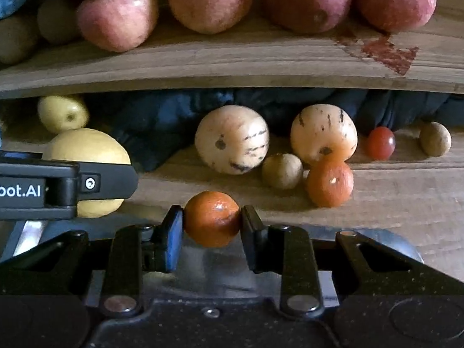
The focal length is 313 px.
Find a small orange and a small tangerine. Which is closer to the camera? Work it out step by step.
Small orange: at (328, 182), depth ≈ 19.0 cm
Small tangerine: at (212, 217), depth ≈ 13.5 cm
Compare the depths: 13.5 < 19.0
Closer: small tangerine
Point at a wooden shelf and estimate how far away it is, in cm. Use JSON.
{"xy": [250, 58], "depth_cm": 21.1}
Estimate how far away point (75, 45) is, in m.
0.268
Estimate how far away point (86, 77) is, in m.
0.235
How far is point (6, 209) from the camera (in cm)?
8.0
